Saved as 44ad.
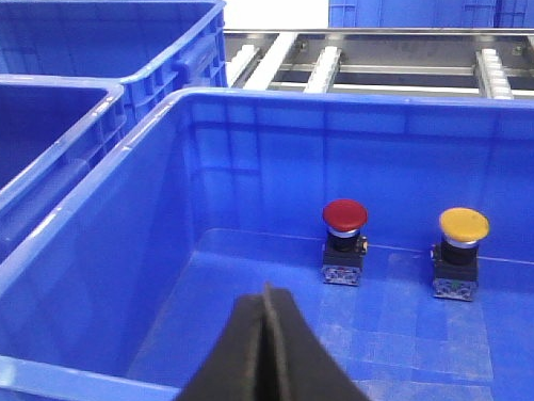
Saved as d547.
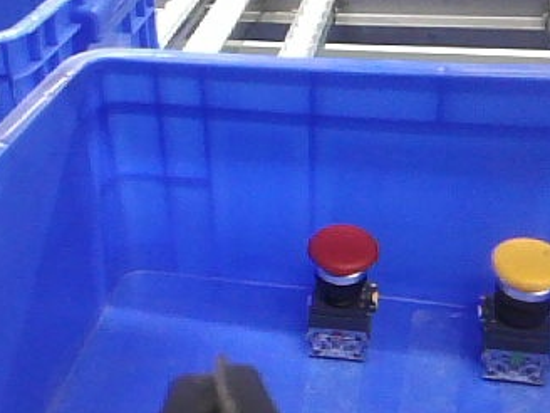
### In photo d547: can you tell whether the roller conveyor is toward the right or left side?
right

